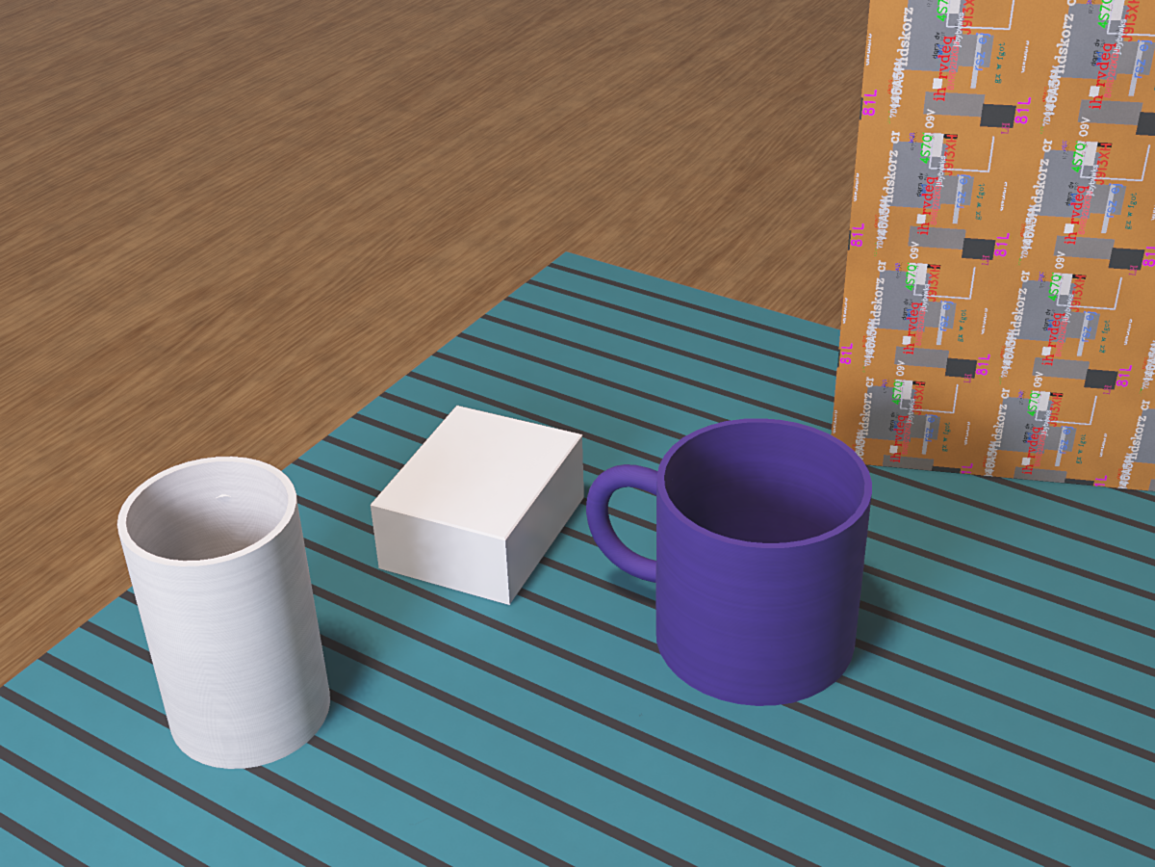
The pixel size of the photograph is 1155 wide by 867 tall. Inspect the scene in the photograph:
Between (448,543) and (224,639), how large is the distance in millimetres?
137

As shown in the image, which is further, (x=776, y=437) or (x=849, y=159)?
(x=849, y=159)

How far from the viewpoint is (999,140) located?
65.3 cm

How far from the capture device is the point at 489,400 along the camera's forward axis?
0.823m

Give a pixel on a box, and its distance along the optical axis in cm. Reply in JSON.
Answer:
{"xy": [479, 503], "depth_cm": 68.5}

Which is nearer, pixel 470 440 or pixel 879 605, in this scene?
pixel 879 605

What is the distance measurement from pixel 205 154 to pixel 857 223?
2718 mm

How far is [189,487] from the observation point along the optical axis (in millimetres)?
603

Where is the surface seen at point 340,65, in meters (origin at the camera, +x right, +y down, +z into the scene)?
(-0.569, -0.883, 3.590)

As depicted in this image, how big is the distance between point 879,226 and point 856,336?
0.197ft

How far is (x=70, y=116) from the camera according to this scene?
133.16 inches

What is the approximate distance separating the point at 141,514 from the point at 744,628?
0.802 feet

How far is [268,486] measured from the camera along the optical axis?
23.63 inches

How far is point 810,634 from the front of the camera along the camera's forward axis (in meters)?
0.612

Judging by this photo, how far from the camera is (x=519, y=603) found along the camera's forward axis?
0.687 m

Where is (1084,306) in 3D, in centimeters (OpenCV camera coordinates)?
(23.4, -5.8, 69.1)

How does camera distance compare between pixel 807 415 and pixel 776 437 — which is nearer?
pixel 776 437

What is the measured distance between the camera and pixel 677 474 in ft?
2.111
